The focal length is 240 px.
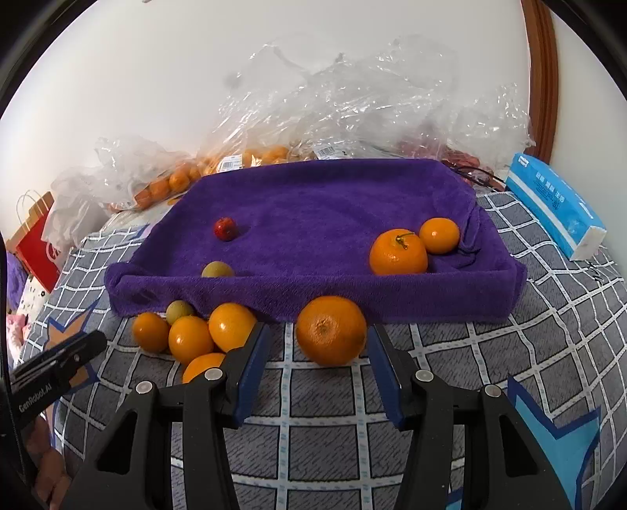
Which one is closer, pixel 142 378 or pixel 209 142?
pixel 142 378

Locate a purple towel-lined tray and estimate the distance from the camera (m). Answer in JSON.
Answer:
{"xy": [314, 196], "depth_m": 0.280}

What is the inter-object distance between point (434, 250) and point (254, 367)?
16.6cm

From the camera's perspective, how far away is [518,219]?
211 mm

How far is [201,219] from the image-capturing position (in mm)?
266

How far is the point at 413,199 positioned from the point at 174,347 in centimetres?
27.6

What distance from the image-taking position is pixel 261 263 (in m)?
0.208

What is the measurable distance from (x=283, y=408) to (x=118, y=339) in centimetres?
16.8

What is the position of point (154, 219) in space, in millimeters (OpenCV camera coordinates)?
(-257, -75, 311)

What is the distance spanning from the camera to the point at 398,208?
248 mm

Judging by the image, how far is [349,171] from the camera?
0.945 feet

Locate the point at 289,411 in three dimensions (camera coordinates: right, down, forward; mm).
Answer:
(-17, 82, 120)

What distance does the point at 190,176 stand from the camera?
1.258 ft

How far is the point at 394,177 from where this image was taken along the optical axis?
0.282 m

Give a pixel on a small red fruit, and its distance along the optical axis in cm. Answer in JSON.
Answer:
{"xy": [223, 228], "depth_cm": 22.7}

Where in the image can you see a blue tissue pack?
(556, 212)

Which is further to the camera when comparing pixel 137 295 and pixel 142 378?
pixel 137 295

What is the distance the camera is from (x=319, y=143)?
309 mm

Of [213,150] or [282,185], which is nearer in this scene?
[282,185]

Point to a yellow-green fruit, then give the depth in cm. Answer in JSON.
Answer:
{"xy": [217, 270], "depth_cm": 17.0}

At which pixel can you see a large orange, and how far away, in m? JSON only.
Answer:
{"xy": [331, 329], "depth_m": 0.122}
